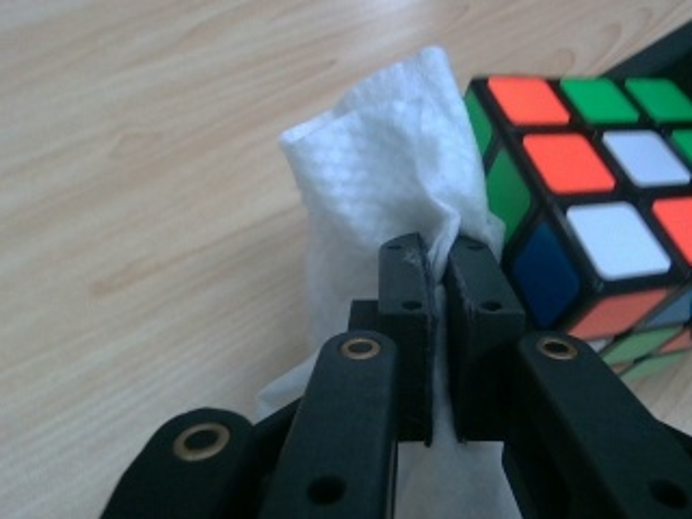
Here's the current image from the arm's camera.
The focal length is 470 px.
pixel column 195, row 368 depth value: 0.15m
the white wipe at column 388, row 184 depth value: 0.09m
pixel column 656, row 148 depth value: 0.09m
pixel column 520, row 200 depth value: 0.09m
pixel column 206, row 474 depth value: 0.05m
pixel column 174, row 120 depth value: 0.21m
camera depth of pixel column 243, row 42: 0.24m
